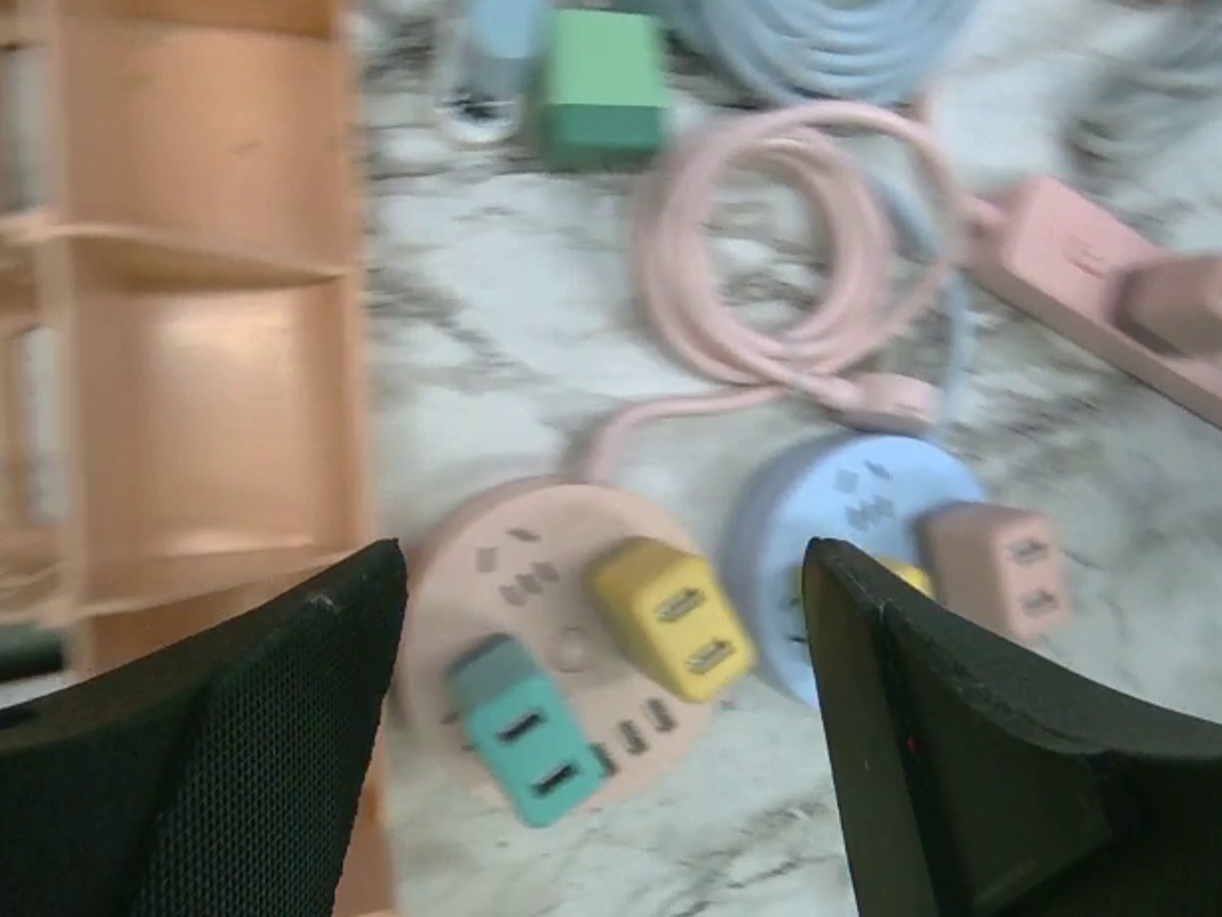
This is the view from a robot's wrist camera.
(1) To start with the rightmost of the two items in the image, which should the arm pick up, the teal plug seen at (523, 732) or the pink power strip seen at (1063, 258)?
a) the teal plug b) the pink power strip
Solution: b) the pink power strip
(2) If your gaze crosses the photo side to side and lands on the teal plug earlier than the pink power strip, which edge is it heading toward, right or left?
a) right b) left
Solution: a) right
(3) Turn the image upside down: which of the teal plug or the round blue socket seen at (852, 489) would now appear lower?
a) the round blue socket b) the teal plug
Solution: a) the round blue socket
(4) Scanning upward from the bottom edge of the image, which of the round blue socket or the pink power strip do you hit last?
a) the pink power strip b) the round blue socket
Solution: a) the pink power strip
